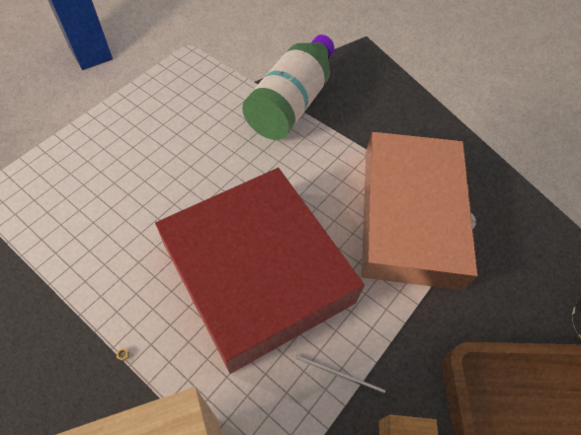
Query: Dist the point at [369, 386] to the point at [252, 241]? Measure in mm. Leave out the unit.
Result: 162
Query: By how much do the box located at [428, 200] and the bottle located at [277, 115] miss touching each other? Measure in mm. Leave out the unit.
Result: 82
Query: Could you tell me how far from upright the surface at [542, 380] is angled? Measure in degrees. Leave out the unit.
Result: 90
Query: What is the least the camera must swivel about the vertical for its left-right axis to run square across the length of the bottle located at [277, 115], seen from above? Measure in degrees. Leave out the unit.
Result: 24
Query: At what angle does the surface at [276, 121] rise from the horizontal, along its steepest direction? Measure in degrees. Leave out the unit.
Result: 90
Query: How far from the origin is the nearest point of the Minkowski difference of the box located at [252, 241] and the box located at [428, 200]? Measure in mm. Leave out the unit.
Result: 20
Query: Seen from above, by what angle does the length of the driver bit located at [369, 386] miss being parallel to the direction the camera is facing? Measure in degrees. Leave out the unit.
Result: 74
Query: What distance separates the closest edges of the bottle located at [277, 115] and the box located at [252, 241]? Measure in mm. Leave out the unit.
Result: 66
